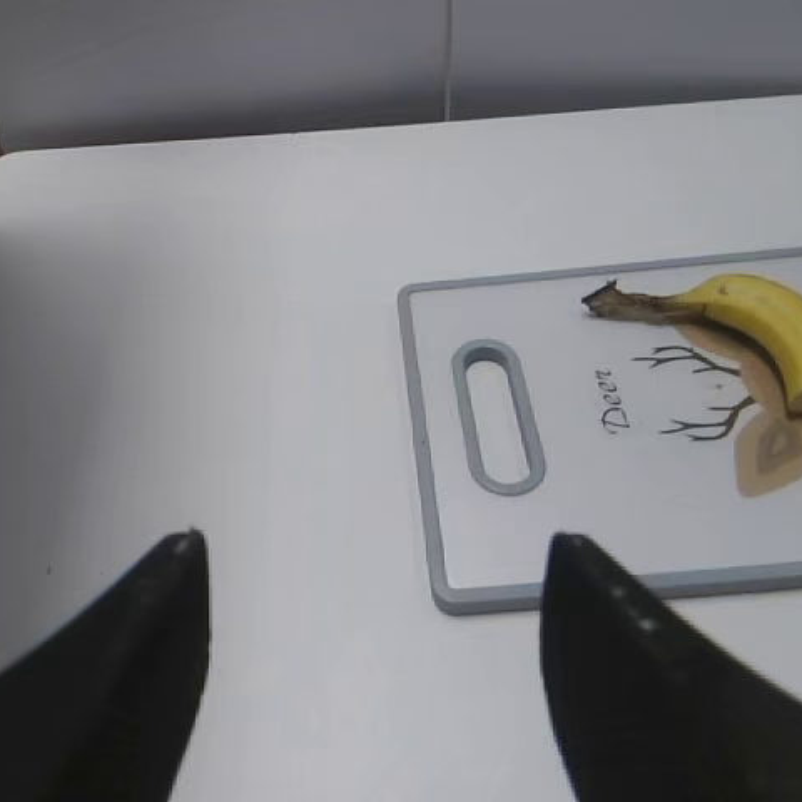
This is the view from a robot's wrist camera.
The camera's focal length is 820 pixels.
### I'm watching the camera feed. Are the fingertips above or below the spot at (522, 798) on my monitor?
Above

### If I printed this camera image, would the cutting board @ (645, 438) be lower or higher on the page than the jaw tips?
Higher

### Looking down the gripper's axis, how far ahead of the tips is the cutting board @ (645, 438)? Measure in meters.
0.301 meters

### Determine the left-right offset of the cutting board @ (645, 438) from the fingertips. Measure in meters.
Right: 0.150 meters

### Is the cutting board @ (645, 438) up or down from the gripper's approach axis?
Down

